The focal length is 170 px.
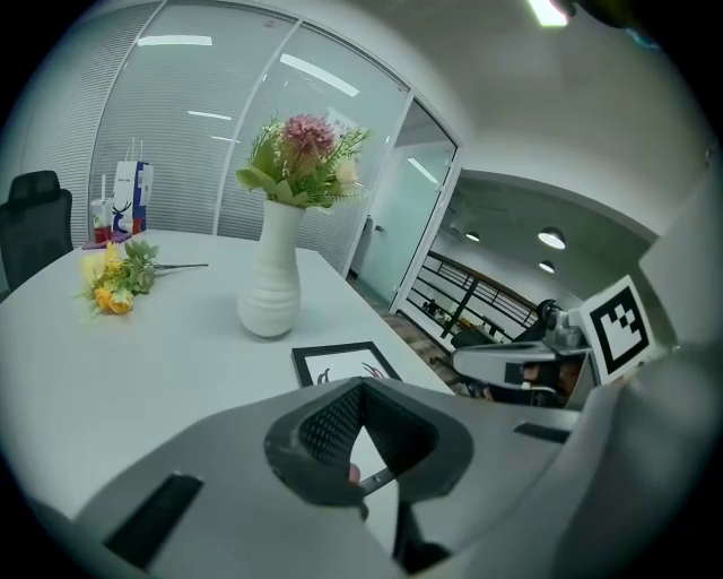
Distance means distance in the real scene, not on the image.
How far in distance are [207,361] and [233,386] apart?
0.183 feet

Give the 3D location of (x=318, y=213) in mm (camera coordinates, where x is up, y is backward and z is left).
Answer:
(630, -1276, 338)

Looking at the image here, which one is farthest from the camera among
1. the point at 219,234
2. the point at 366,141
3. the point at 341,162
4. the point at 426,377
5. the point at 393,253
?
the point at 393,253

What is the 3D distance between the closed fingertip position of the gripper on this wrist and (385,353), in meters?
0.23

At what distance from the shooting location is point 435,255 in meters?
2.04

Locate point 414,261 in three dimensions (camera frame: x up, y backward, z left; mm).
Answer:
(384, -2121, -693)

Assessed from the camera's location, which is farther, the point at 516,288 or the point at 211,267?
the point at 516,288

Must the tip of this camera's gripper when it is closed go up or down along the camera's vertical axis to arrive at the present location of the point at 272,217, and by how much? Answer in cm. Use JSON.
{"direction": "up", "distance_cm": 14.6}

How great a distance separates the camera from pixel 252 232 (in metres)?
1.09

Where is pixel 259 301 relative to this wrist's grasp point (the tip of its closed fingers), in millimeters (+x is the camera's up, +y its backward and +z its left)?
(40, -105, 147)

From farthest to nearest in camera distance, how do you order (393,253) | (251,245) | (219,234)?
(393,253), (219,234), (251,245)

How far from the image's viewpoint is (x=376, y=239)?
8.867 ft

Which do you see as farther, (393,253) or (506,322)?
(506,322)

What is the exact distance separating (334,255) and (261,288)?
54.44 inches

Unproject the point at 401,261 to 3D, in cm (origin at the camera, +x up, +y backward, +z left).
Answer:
(40.7, -226.8, -56.4)

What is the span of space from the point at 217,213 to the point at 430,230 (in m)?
2.12

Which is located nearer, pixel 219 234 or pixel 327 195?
pixel 327 195

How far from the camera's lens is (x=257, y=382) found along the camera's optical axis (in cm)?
18.5

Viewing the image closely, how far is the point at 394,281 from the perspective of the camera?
237.1cm

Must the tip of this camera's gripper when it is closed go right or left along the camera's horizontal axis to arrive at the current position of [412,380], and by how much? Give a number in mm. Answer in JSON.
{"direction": "right", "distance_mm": 86}

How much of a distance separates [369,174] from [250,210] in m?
1.01

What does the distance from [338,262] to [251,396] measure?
1500mm

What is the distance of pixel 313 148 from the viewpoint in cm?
15.5

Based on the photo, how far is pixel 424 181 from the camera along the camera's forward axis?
1925 millimetres

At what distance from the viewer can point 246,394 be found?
166 millimetres

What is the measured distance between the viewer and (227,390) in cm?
15.8

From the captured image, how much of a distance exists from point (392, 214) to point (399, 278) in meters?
0.99
